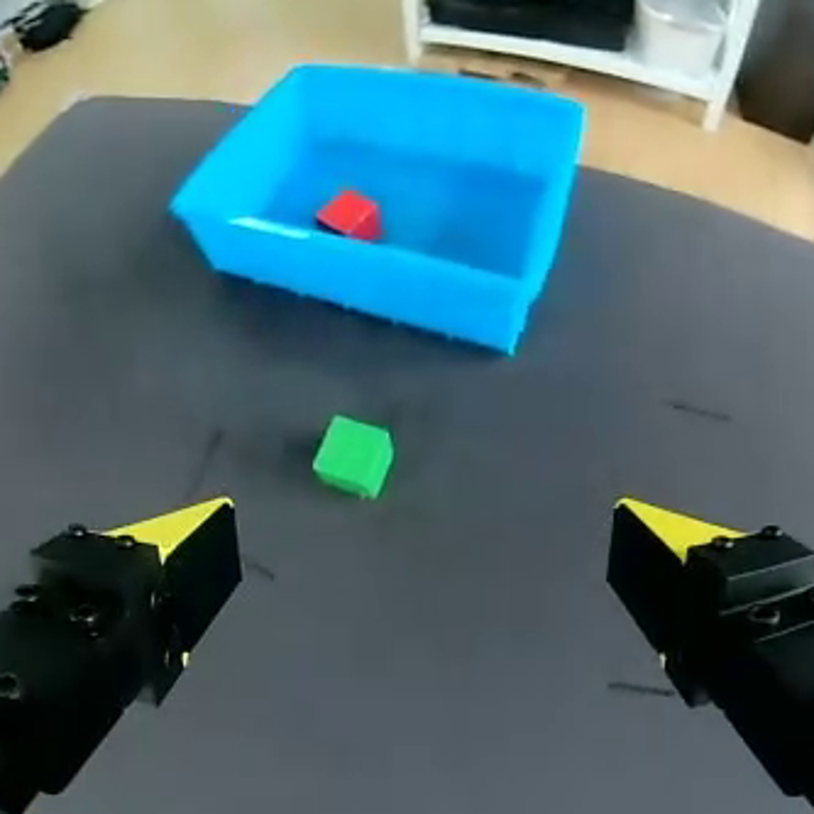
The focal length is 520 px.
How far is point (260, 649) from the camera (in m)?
0.22
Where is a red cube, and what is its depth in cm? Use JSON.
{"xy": [353, 213], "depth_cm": 32.2}
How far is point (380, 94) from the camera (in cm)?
35.6
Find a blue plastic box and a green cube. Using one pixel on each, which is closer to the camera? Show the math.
Blue plastic box: pixel (465, 162), depth ≈ 38.2 cm
Green cube: pixel (353, 458), depth ≈ 24.4 cm
Compare the depths: 24.4 < 38.2
Answer: green cube
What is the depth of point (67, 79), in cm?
201.4
